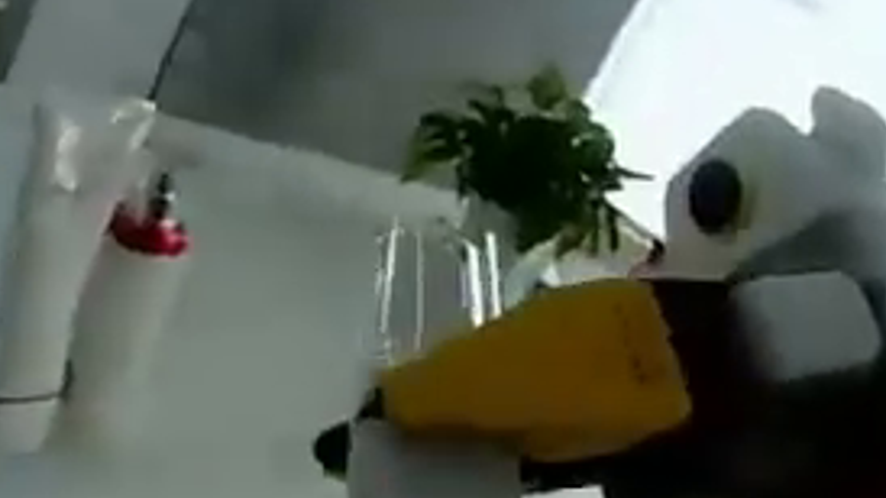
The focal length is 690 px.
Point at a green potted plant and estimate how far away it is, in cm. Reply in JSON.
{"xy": [525, 150], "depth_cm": 105.7}
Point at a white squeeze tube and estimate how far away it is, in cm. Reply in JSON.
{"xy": [79, 169], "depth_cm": 25.5}
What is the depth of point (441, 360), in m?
0.10
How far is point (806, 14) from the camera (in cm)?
203.7
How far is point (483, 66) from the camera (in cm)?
254.3
